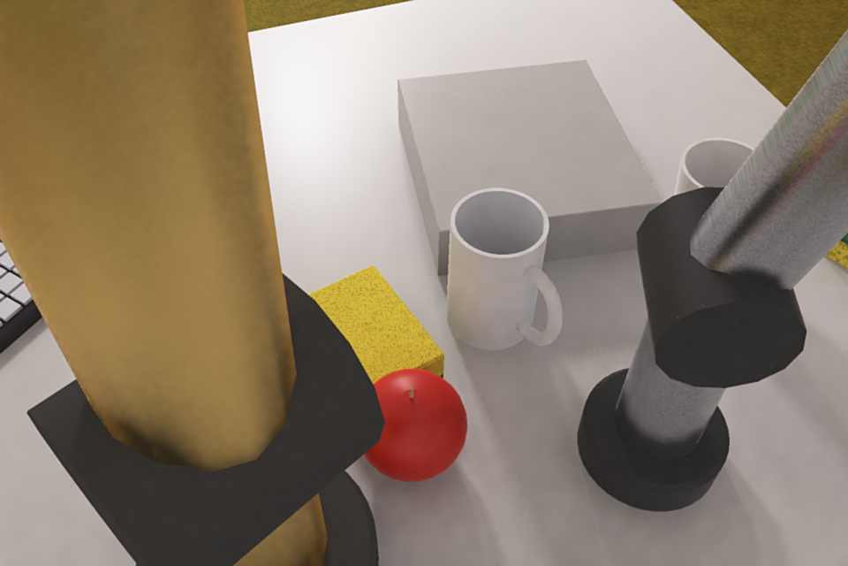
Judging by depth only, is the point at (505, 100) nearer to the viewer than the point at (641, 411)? no
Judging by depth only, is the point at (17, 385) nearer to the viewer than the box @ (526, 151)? yes
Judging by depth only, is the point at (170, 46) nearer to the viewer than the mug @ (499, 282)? yes
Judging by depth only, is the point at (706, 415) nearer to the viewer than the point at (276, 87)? yes
